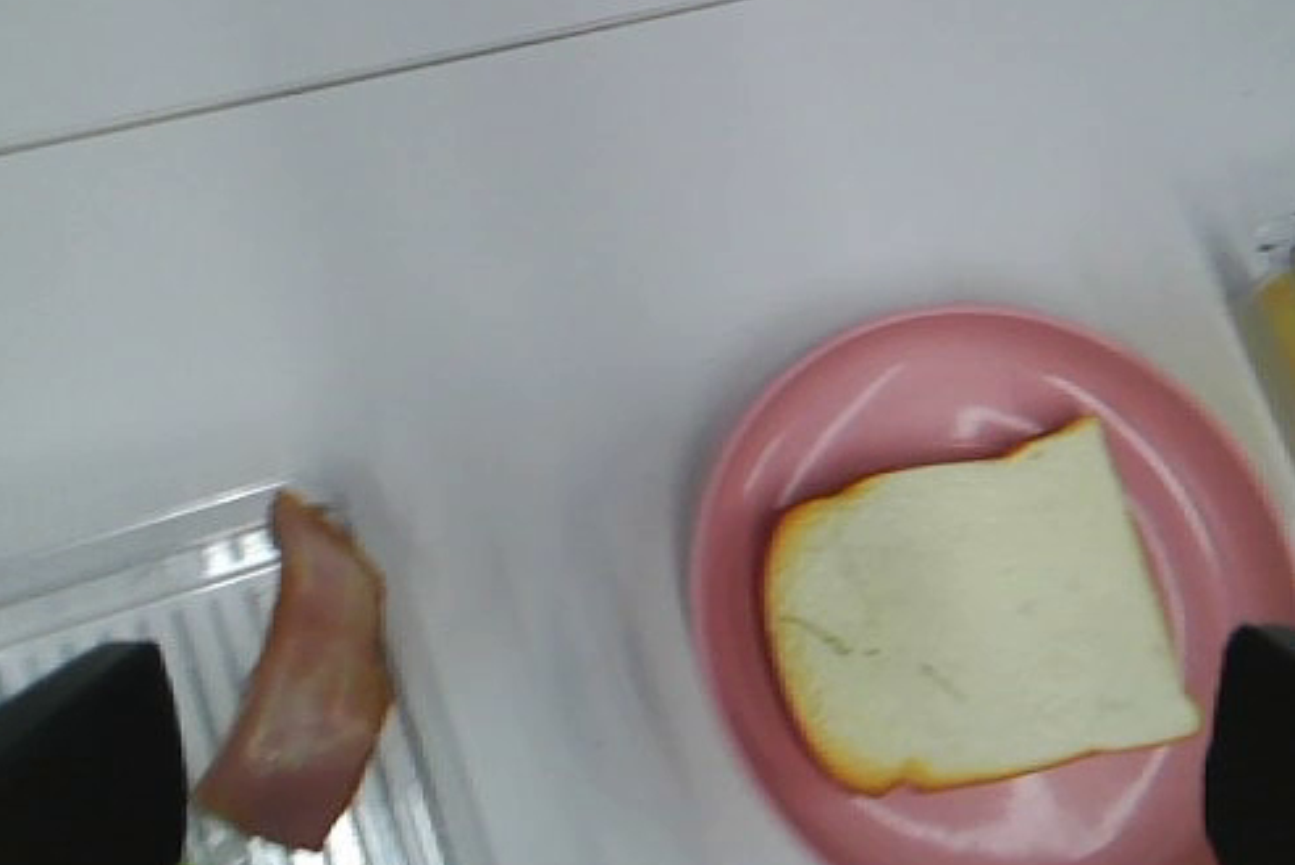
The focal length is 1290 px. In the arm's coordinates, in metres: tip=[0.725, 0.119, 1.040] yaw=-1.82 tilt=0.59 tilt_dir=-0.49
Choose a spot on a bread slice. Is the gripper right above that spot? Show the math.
Bread slice: pixel (967, 627)
Going straight down, the gripper lands at: (523, 674)
Gap right in the image ≈ 0.140 m
Gap up in the image ≈ 0.016 m
Image right, in the arm's axes = (cos(yaw), sin(yaw)) = (cos(-1.82), sin(-1.82)) = (-0.247, -0.969)
Image up, in the arm's axes = (-sin(yaw), cos(yaw)) = (0.969, -0.247)
Move = gap right * image right + gap up * image up = 0.140 * (-0.247, -0.969) + 0.016 * (0.969, -0.247) = (-0.019, -0.140) m
New position = tip + move = (0.725, 0.119) + (-0.019, -0.140) = (0.706, -0.021) m
Length of the move = sqrt((-0.019)^2 + (-0.140)^2) = 0.141 m
Lined up (within 0.02 m)? 0.141 >= 0.02, so no
